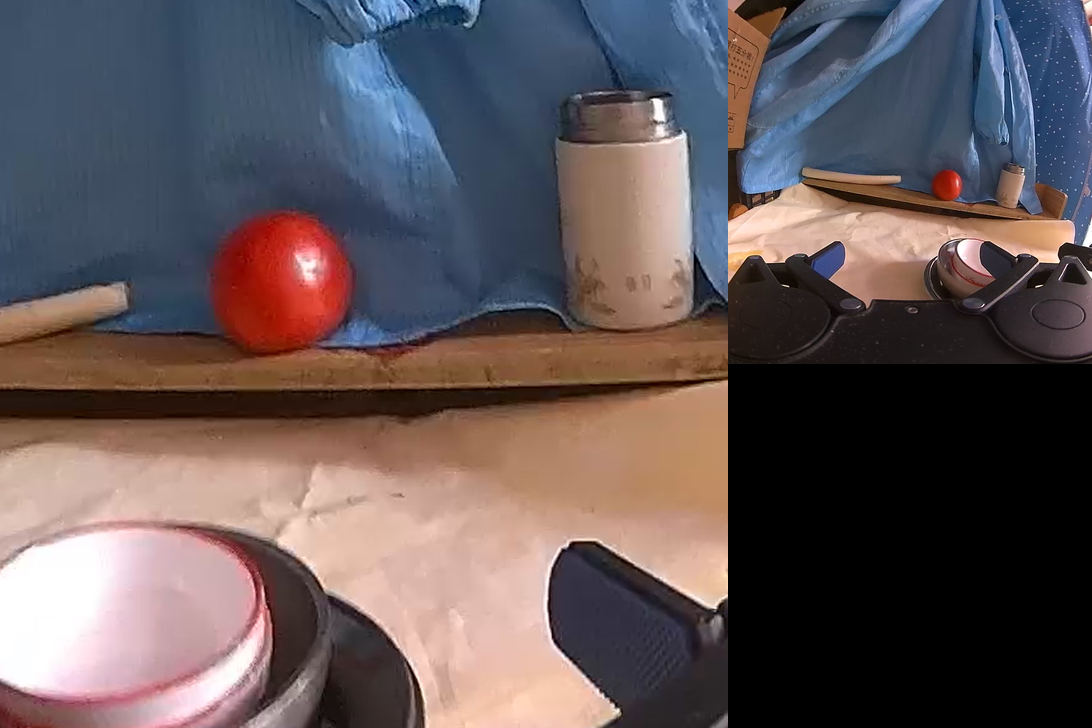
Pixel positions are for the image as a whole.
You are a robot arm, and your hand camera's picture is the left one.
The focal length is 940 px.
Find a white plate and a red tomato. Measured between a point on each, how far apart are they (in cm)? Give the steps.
White plate: at (122, 630), depth: about 25.9 cm
Red tomato: at (282, 280), depth: about 45.4 cm
Gap in the image plane: about 12.0 cm
Depth gap = 45.4 - 25.9 = 19.5 cm
Total distance = sqrt(gap in the image plane^2 + depth gap^2) = sqrt(12.0^2 + 19.5^2) = 22.9 cm
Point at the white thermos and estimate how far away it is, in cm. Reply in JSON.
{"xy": [624, 215], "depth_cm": 40.7}
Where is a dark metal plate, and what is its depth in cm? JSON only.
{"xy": [383, 690], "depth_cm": 26.1}
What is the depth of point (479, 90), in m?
0.475
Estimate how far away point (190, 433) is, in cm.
51.2
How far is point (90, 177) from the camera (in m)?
0.549
